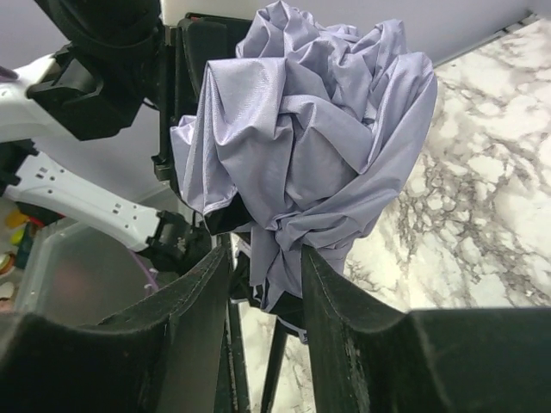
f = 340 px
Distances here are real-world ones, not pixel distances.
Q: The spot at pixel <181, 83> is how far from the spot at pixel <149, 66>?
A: 7.4 cm.
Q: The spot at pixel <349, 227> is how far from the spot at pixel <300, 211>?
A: 1.9 cm.
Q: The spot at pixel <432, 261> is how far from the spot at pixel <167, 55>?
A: 44.3 cm.
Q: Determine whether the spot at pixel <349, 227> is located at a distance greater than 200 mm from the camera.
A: No.
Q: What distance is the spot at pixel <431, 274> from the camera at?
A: 47.6 cm.
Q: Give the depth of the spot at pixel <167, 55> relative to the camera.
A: 18.5 cm.
